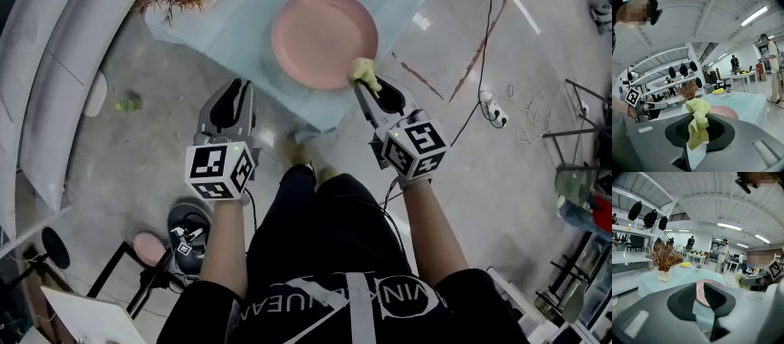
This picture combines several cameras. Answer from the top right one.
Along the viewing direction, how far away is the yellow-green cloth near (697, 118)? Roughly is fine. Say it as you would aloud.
eight centimetres

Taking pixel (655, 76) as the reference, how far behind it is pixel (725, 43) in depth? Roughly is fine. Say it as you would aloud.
one hundred eight centimetres

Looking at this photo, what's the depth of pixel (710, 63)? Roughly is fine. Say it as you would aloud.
five hundred sixty-three centimetres

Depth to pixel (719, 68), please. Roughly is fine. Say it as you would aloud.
five hundred one centimetres

